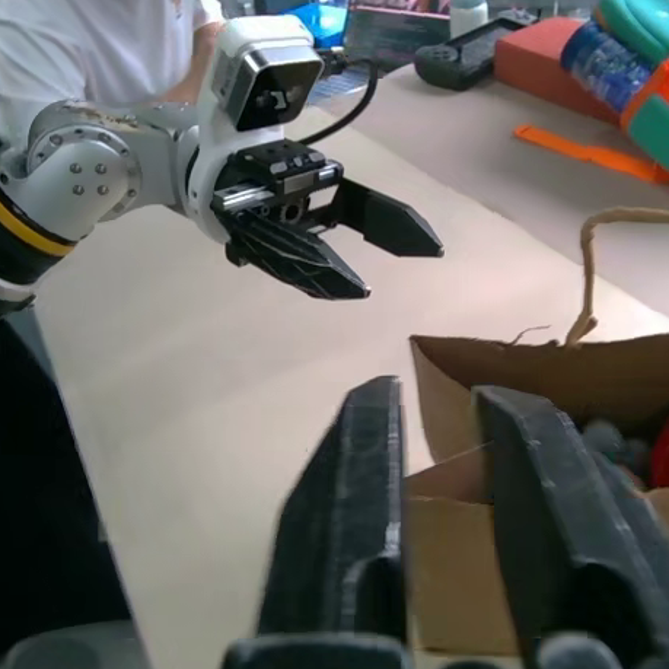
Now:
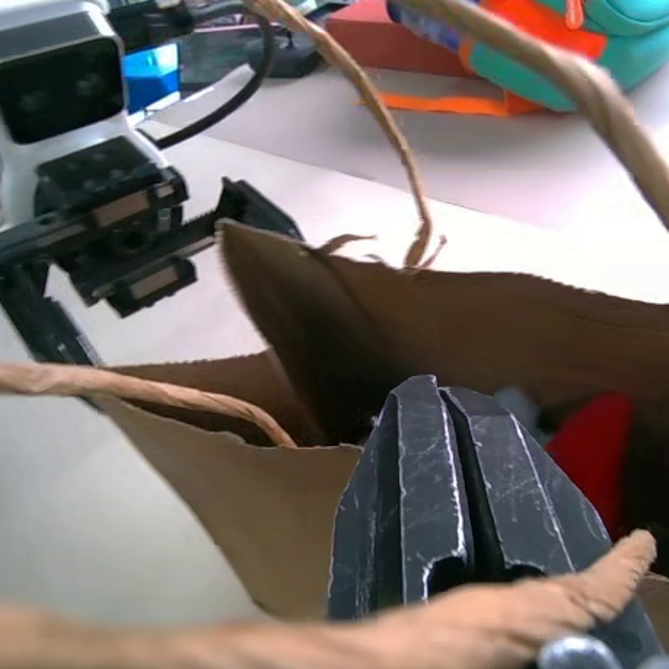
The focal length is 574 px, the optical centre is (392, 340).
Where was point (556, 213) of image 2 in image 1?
out of view
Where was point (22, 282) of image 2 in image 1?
moved
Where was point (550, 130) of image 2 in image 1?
out of view
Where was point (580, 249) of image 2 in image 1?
out of view
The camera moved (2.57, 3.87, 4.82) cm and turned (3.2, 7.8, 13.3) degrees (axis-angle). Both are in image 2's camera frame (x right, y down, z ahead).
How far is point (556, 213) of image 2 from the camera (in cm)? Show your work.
In image 1: out of view, so can't triangulate
Depth by eye: about 37.5 cm
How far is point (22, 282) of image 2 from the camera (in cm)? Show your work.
In image 1: it moved, so can't triangulate
Depth by eye: about 18.9 cm
